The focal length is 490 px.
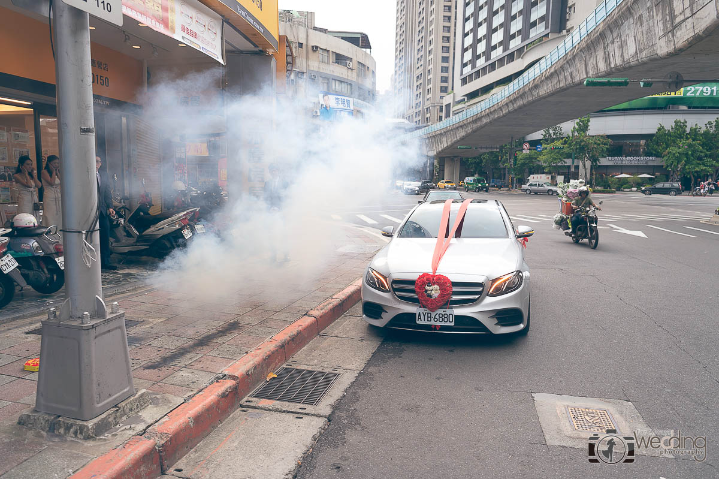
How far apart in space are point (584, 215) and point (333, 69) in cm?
4635

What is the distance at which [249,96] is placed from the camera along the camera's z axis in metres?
10.8

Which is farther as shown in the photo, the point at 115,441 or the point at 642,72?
the point at 642,72

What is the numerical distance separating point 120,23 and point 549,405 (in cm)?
380

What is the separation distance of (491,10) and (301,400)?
262 ft

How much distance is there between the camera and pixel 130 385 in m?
3.10

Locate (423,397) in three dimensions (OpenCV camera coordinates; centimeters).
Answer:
(48, 118, 367)

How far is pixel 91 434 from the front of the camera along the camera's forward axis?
2754mm

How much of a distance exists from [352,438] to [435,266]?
85.4 inches

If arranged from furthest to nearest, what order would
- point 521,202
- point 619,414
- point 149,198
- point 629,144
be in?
point 629,144 > point 521,202 > point 149,198 > point 619,414

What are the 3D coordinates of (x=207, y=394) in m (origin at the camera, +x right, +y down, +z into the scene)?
(-1.03, 1.05, 3.33)

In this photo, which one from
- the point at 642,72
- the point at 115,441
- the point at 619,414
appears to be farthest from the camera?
the point at 642,72

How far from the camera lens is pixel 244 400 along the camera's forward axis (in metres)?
3.64

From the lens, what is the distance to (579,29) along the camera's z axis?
23453mm

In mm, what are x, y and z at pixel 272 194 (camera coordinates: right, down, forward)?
(-1671, -867, 9477)

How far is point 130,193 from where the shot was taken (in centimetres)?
1111

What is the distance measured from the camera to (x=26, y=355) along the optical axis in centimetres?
399

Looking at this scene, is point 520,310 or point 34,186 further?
point 34,186

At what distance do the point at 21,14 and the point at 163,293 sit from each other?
490cm

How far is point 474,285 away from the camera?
4.64 metres

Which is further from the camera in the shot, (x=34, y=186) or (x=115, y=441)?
(x=34, y=186)

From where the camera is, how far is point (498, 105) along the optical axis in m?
36.4

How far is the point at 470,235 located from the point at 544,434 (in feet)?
10.0
